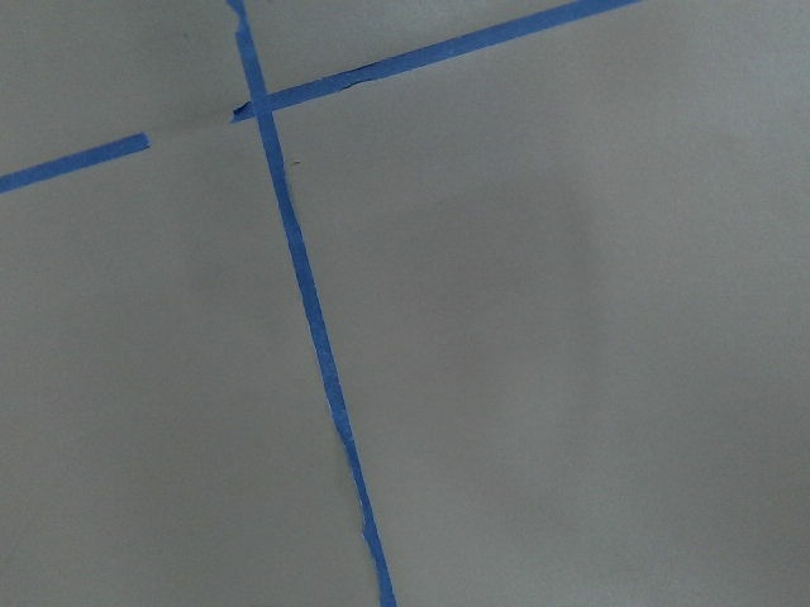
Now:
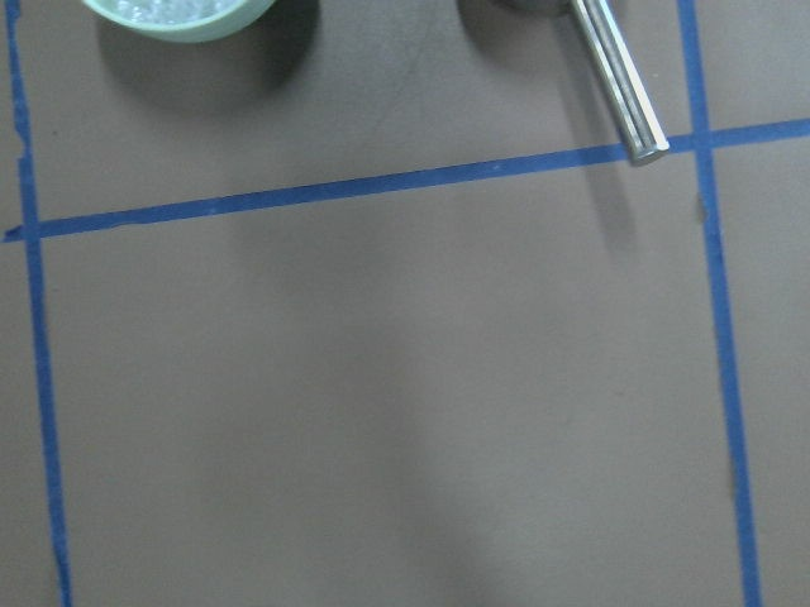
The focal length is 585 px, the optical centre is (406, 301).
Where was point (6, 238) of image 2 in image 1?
[236, 117]
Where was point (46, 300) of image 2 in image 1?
[288, 175]
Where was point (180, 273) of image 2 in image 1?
[425, 123]
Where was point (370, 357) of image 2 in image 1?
[643, 177]
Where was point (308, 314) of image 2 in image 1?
[569, 143]
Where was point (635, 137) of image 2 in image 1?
out of view
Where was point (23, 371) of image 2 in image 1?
[275, 253]
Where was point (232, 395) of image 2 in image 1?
[499, 242]
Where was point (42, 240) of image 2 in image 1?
[274, 114]
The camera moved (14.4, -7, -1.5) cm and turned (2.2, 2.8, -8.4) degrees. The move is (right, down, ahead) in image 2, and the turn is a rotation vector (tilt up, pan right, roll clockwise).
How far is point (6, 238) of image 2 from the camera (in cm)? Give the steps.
Same point in image 1: (236, 117)
Lens distortion: small
With the camera's turn undone = (236, 117) rotated by (-2.2, -2.8, 8.4) degrees = (234, 114)
Parallax in x = 234 - 6 = 228 px
Pixels from centre = 234 - 406 = -172 px
Depth = (focal length × move right - pixels from centre × move ahead) / parallax = (585 × 14.4 - (-172) × (-1.5)) / 228 = (8424 - 258) / 228 = 8166 / 228 = 35.8 cm
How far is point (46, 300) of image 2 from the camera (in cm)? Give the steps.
Same point in image 1: (288, 175)
Lens distortion: small
With the camera's turn undone = (288, 175) rotated by (-2.2, -2.8, 8.4) degrees = (277, 179)
Parallax in x = 277 - 46 = 231 px
Pixels from centre = 277 - 406 = -129 px
Depth = (focal length × move right - pixels from centre × move ahead) / parallax = (585 × 14.4 - (-129) × (-1.5)) / 231 = (8424 - 193.5) / 231 = 8230.5 / 231 = 35.6 cm
